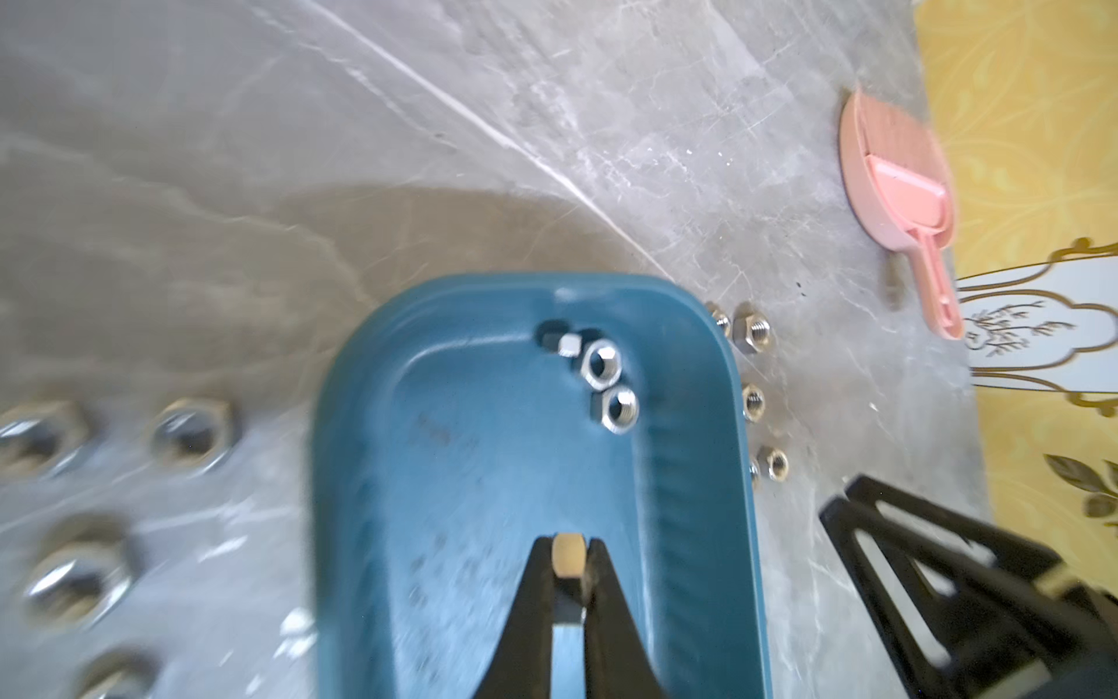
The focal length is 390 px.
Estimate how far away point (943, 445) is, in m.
0.373
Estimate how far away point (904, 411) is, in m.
0.349
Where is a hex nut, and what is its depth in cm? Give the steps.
Location: (195, 426)
Edges: (194, 398), (194, 473)
Span in the image = 473 - 398 = 75 px
True span ≈ 2.6 cm
Distance from the camera = focal length · true span / span in the image = 390 · 2.6 / 75 = 13.5 cm
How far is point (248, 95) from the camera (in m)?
0.162
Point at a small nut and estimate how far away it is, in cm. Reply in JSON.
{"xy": [751, 326], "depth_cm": 26.0}
